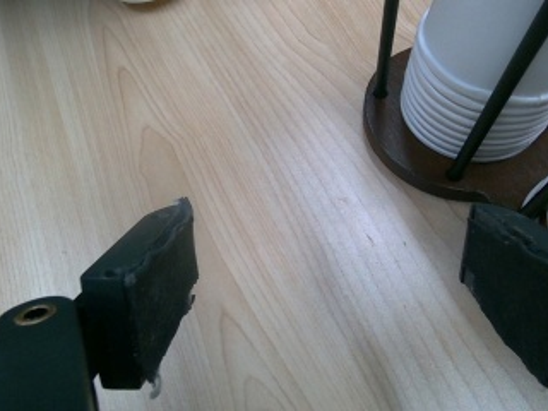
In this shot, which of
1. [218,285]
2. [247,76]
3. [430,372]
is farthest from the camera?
[247,76]

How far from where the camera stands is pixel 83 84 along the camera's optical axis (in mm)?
256

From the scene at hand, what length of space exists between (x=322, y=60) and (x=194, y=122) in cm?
9.3

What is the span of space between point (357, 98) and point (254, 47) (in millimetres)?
83

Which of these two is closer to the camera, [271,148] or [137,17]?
[271,148]

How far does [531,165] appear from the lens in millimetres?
179

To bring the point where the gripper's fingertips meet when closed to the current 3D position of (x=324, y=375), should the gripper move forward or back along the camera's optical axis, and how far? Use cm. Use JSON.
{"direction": "forward", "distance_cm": 4.7}

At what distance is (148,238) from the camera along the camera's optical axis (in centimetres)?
8.1

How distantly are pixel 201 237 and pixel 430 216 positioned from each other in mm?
119

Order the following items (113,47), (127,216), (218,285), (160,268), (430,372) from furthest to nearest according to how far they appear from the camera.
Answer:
(113,47) → (127,216) → (218,285) → (430,372) → (160,268)

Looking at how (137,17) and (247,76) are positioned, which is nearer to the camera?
(247,76)

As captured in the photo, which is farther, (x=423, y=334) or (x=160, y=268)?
(x=423, y=334)

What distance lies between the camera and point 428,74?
16.2 centimetres

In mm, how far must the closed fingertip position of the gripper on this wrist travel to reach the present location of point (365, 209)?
86

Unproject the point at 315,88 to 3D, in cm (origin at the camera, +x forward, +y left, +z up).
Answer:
(23.2, -2.7, 7.4)

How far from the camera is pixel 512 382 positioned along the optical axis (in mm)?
148

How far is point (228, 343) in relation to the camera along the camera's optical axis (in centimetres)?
17.0

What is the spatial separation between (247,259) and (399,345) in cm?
8.2

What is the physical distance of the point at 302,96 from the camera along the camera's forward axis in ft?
0.757

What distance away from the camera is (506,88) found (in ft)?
0.417

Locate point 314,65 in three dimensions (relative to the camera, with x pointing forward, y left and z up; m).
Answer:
(0.242, -0.027, 0.091)

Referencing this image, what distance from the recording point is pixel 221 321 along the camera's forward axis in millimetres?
175

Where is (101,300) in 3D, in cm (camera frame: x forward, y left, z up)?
(6.6, 3.0, -1.7)

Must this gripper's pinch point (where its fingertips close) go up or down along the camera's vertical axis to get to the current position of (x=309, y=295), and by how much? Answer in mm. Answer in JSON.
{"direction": "down", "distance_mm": 34}

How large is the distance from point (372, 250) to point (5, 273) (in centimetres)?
18.8

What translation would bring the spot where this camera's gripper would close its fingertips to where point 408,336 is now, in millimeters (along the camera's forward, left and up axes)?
(50, -44, -50)

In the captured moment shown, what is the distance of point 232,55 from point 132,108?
0.074 metres
